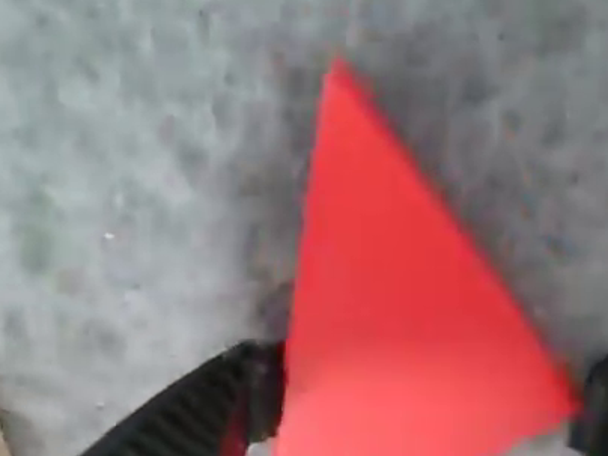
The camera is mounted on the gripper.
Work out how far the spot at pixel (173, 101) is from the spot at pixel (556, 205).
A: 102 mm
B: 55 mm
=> B
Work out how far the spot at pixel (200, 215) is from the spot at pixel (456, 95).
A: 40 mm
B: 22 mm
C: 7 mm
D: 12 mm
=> A
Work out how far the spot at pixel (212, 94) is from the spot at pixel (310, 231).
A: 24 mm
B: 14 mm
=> A
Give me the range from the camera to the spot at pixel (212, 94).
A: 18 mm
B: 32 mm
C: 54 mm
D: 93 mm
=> D
